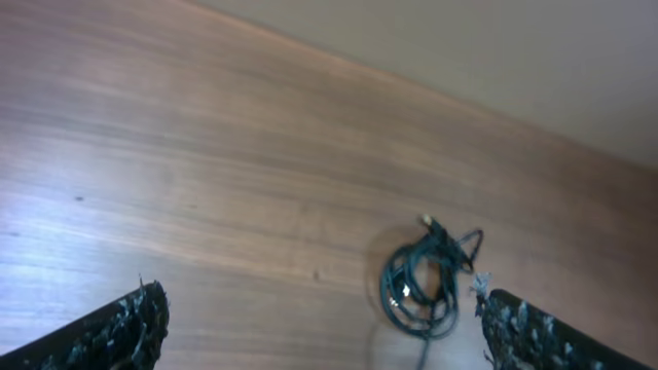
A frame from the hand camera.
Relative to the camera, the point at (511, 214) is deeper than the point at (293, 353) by 198 millimetres.
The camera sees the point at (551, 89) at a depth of 592 millimetres.
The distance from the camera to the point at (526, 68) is 556 millimetres.
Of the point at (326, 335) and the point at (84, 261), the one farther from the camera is the point at (326, 335).
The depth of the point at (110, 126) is 399 millimetres.
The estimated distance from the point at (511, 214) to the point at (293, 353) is 429 millimetres.
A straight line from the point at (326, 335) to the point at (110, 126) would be 360 millimetres long.
